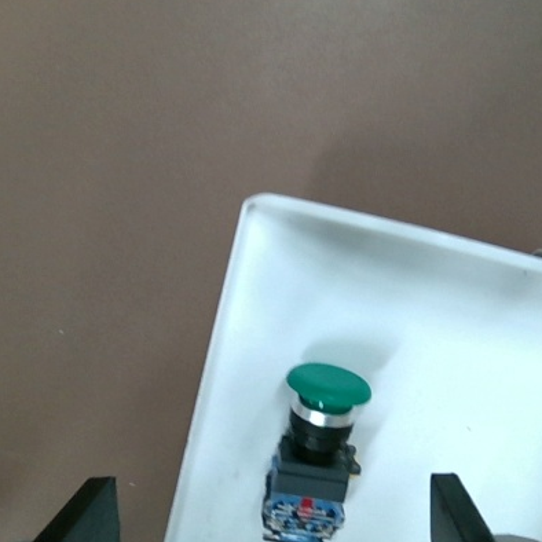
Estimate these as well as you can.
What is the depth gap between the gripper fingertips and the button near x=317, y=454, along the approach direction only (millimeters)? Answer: ~68 millimeters.
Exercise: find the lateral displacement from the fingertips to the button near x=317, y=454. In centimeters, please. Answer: Right: 1.5 centimeters.
